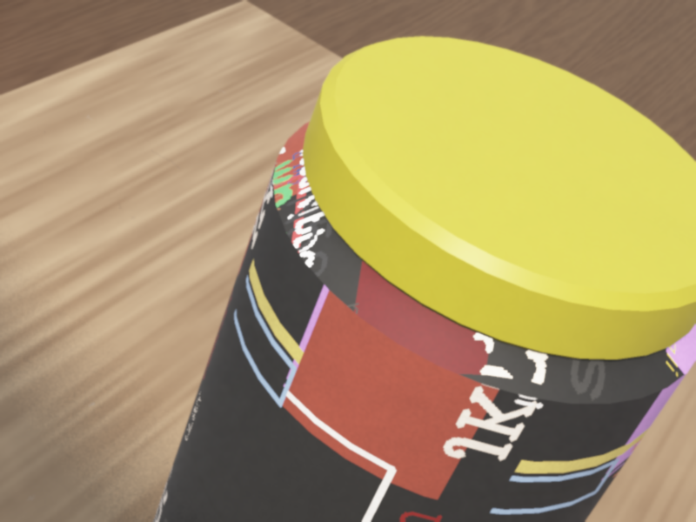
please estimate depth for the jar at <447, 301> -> 7.4 inches
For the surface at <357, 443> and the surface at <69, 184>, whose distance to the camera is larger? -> the surface at <69, 184>
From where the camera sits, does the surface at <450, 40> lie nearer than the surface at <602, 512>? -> yes
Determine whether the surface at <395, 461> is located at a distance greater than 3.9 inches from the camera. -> yes
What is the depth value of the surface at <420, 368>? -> 7.5 inches
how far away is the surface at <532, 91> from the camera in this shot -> 9.1 inches
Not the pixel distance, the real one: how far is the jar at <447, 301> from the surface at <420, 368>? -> 0.5 inches
